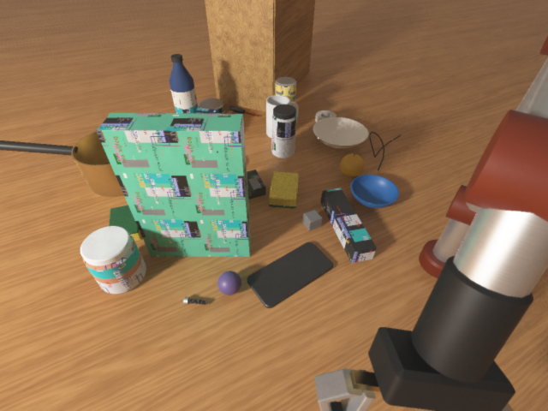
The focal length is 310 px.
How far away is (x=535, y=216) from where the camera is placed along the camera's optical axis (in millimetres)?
170

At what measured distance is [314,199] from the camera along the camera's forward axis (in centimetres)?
75.6

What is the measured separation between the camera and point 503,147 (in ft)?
0.55

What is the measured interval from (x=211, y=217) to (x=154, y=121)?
0.609 feet

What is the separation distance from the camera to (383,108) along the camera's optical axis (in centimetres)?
110.1

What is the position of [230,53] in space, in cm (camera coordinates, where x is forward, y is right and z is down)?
(98.6, -13.6, -47.8)

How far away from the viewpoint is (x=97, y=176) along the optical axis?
71.3 centimetres

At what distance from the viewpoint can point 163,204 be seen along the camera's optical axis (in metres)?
0.53

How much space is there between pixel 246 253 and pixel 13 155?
760 mm

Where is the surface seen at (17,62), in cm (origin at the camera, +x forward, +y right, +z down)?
(138.5, -113.4, -63.0)

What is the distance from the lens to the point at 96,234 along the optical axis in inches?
21.28

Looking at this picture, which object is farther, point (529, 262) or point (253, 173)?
point (253, 173)

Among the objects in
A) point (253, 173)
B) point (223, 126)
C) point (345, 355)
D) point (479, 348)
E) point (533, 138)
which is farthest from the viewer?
point (253, 173)

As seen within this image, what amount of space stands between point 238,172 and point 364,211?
366 mm

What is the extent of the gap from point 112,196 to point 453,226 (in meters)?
0.73

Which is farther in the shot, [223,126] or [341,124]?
[341,124]

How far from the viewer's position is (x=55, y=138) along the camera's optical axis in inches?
37.18

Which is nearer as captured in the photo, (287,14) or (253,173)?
(253,173)

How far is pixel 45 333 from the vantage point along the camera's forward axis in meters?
0.52

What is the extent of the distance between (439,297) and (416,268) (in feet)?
1.43

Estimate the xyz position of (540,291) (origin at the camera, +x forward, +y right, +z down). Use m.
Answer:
(0.580, 0.494, 0.159)

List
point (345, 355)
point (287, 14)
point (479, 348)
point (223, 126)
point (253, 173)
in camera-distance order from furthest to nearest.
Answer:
point (287, 14) → point (253, 173) → point (345, 355) → point (223, 126) → point (479, 348)

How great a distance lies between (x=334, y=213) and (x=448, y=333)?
466 millimetres
